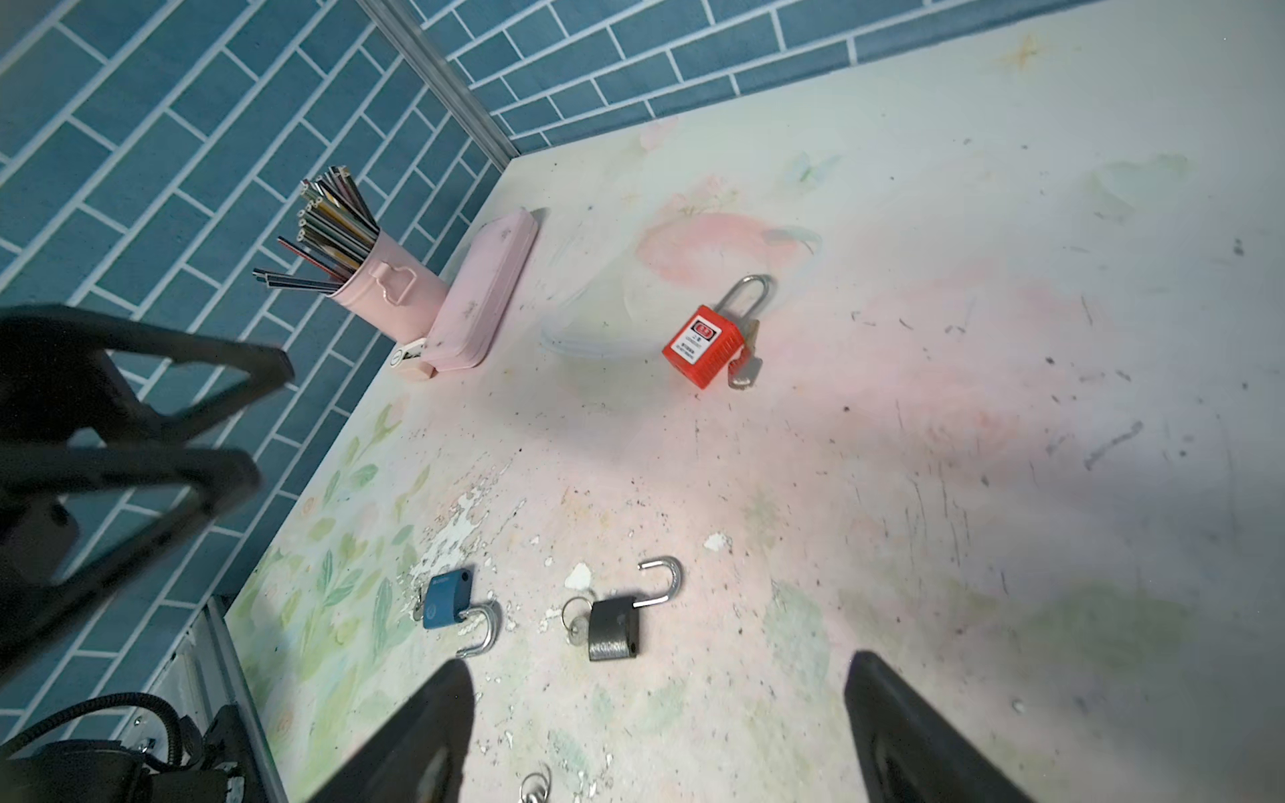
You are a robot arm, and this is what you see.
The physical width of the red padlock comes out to 0.040 m.
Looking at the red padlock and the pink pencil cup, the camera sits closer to the red padlock.
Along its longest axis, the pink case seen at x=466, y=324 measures 0.202 m.
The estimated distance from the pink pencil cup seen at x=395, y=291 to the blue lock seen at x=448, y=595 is 0.334 m.
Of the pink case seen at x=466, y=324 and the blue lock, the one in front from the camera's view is the blue lock.
